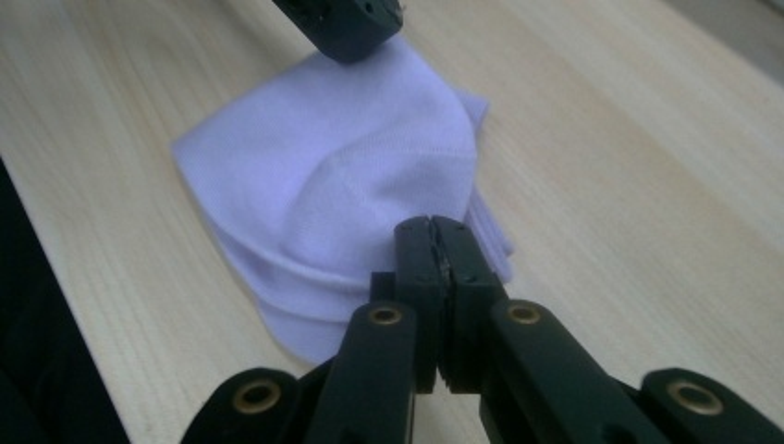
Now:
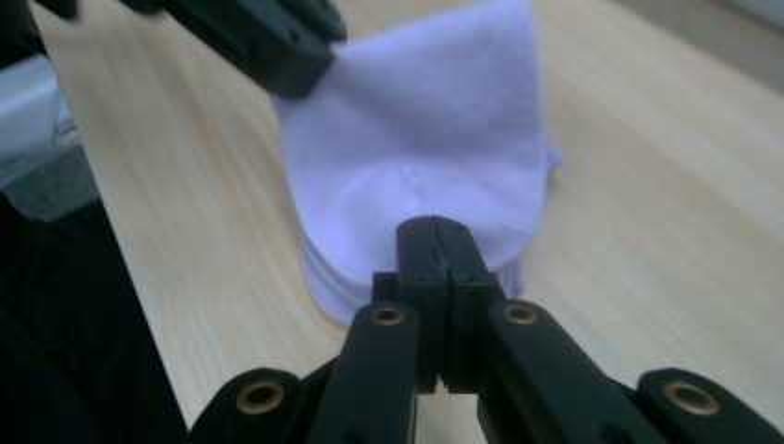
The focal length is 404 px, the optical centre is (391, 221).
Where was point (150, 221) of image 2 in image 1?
[49, 151]
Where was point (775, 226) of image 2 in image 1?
[692, 166]
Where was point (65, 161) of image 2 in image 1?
out of view
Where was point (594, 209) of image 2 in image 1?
[528, 147]
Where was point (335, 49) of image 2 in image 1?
moved
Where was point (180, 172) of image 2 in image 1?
[83, 98]
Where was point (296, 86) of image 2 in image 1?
moved
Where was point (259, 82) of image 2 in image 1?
moved
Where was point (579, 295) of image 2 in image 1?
[508, 231]
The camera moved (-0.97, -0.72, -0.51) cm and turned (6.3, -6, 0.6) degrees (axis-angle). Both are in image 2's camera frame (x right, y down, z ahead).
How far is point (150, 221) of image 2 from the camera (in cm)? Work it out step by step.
Same point in image 1: (49, 151)
Lens distortion: small
Without the rotation = (49, 151) rotated by (-6.3, 6, -0.6) degrees = (119, 203)
Parallax in x = 119 - 150 = -31 px
Pixels from centre = 119 - 391 = -272 px
Depth = (focal length * move right - pixels from centre * move ahead) / parallax = (404 * (-0.97) - (-272) * (-0.51)) / (-31) = (-391.88 - 138.72) / (-31) = -530.6 / (-31) = 17.1 cm
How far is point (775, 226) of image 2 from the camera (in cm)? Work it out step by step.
Same point in image 1: (692, 166)
Lens distortion: small
Without the rotation = (692, 166) rotated by (-6.3, 6, -0.6) degrees = (760, 204)
Parallax in y = 204 - 226 = -22 px
Pixels from centre = 204 - 221 = -17 px
Depth = (focal length * move down - pixels from centre * move ahead) / parallax = (404 * (-0.72) - (-17) * (-0.51)) / (-22) = (-290.88 - 8.67) / (-22) = -299.55 / (-22) = 13.6 cm
